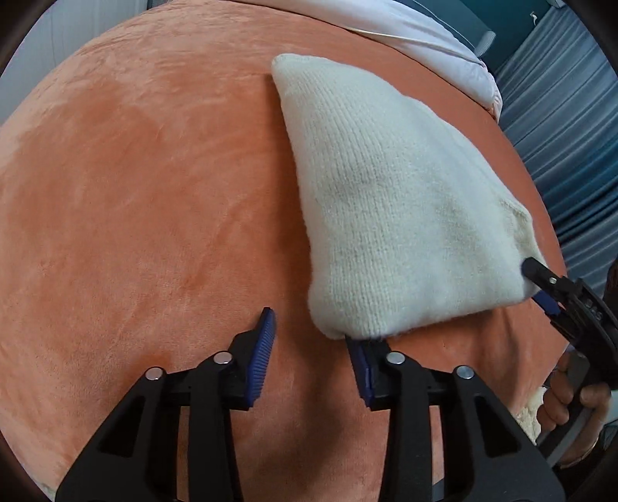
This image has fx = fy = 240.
In this image, the depth of the spot at column 162, row 252 is roughly 11.1 cm.
Looking through the camera, the orange plush blanket at column 135, row 216 is about 11.1 cm away.
The orange plush blanket at column 135, row 216 and the spot at column 399, row 202 are 14.4 cm apart.
The camera sees the cream knit garment at column 390, row 216 at a depth of 10.5 cm.
Comparing the spot at column 513, row 277 and the spot at column 399, row 202, the smaller distance from the camera belongs to the spot at column 399, row 202.
Of the spot at column 511, row 240 and the spot at column 343, row 56, the more distant from the viewpoint is the spot at column 343, row 56.
From the spot at column 385, row 92 to the cream knit garment at column 390, row 216 it is 10.8 cm.
The straight-line distance between the spot at column 262, row 321 and the spot at column 162, row 252 is 6.6 cm.
